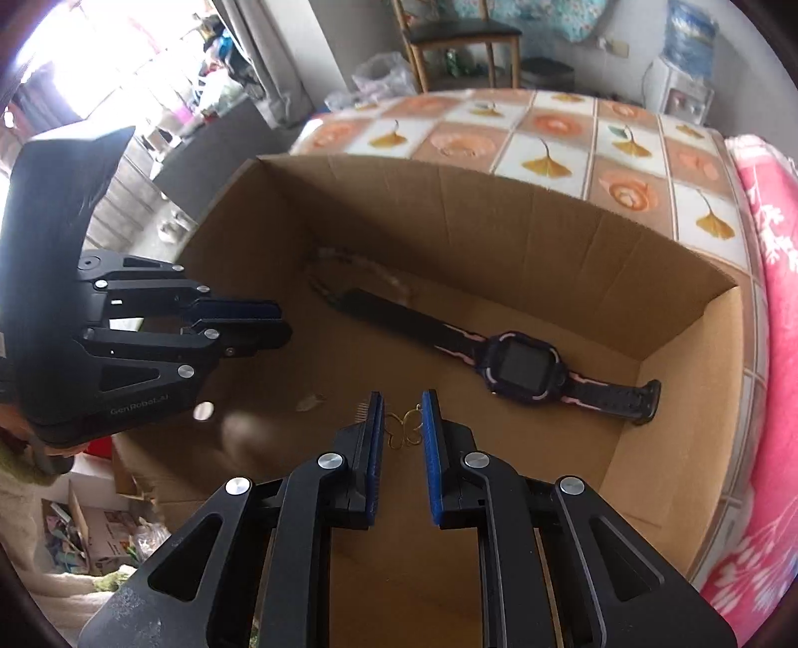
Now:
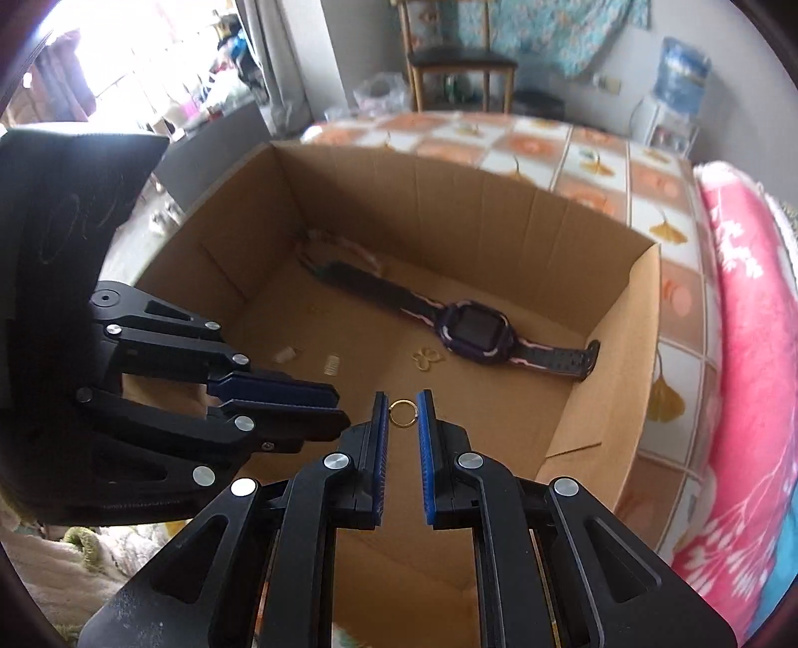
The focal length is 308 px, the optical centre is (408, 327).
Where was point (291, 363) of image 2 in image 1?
[314, 411]
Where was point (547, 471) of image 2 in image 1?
hidden
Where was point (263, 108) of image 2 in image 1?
[260, 104]
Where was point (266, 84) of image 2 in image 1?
[260, 79]
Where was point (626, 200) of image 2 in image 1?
[668, 186]
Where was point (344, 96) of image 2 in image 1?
[343, 81]
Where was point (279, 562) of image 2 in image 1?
on the gripper
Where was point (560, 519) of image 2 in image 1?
on the gripper
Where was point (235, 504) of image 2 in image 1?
on the gripper
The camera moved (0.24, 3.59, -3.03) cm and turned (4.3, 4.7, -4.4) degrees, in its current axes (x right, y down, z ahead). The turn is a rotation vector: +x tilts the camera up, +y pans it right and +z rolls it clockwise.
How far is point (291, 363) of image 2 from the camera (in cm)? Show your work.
In image 1: (314, 411)
Lens distortion: small
With the camera's turn undone = (314, 411) rotated by (-4.3, -4.7, 4.4) degrees = (276, 430)
Shift in y = 430 - 363 = 67 px
Pixels from centre = 430 - 327 = 103 px
Depth = (focal length * move down - pixels from centre * move ahead) / shift = (308 * 3.59 - 103 * (-3.03)) / 67 = (1105.72 - (-312.09)) / 67 = 1417.81 / 67 = 21.2 cm
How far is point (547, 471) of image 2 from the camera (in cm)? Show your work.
In image 1: hidden, so can't triangulate
Estimated depth ≈ 14.1 cm
